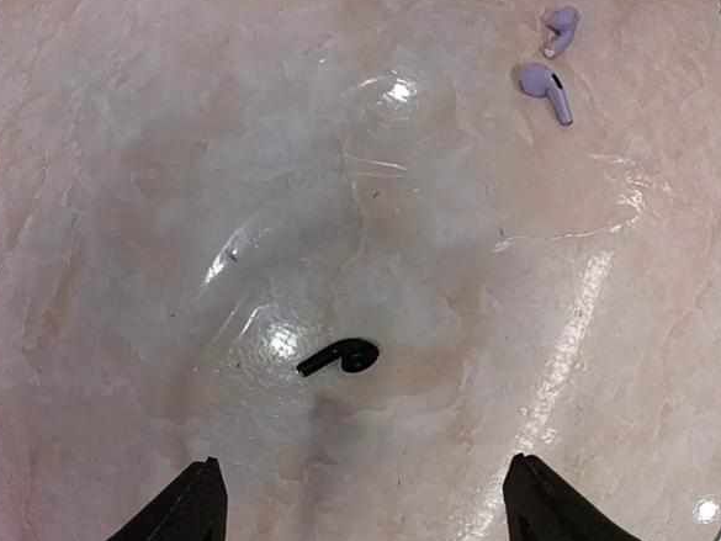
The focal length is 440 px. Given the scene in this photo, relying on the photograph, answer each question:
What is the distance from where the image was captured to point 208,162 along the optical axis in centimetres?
18.5

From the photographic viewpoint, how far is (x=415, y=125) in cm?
18.4

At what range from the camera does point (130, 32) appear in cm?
19.6

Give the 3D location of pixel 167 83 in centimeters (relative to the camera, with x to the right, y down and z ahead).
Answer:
(-9.7, -9.4, 19.1)

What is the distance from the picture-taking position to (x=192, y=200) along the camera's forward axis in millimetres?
183

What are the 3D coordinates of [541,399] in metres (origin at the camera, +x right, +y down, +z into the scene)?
(0.077, 0.055, 0.168)

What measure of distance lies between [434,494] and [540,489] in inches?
3.98

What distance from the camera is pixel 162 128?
18.8cm

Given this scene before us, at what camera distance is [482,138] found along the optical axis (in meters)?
0.18

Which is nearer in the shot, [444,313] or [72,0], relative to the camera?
[444,313]

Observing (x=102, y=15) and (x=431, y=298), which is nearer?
(x=431, y=298)

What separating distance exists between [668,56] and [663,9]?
4.1 cm

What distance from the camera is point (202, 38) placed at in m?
0.19

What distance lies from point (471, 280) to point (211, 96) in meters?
0.15

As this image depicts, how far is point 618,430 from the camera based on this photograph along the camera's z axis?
0.541 feet

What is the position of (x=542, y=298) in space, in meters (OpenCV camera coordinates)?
(0.077, 0.012, 0.173)

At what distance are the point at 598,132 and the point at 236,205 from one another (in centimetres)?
17.3

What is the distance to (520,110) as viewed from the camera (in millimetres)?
184

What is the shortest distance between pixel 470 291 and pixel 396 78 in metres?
0.10

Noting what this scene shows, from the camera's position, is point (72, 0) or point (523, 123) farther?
point (72, 0)

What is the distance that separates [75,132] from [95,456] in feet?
0.55
